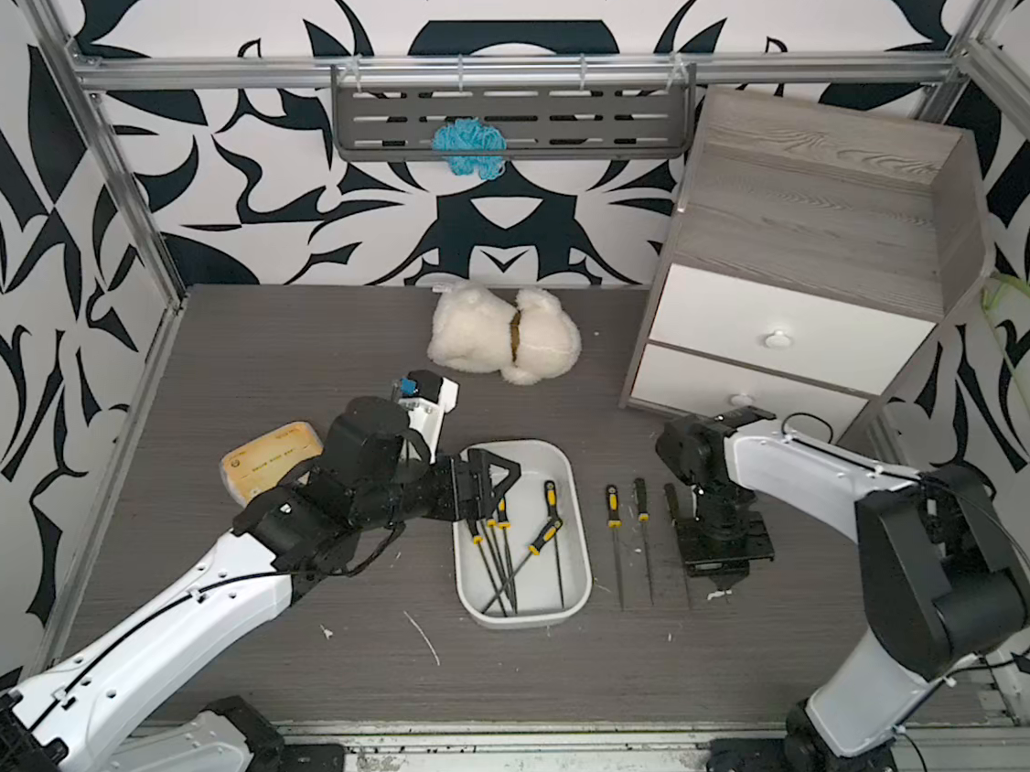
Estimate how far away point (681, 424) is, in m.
0.804
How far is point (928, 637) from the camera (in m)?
0.469
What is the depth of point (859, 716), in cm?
60.3
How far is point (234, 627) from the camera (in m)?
0.503
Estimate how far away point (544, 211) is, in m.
1.150
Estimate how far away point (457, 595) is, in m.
0.822
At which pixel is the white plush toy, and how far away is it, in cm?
(530, 339), 105.0 cm
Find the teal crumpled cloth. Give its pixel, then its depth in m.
(467, 145), 0.925 m
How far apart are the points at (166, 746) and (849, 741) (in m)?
0.592
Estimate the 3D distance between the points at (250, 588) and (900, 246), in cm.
81.7
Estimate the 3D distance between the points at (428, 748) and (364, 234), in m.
0.772
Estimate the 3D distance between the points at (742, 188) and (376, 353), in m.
0.589
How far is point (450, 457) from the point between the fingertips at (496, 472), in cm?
11.3
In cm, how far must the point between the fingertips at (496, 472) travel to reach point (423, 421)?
11.5
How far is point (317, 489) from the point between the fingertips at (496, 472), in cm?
22.7
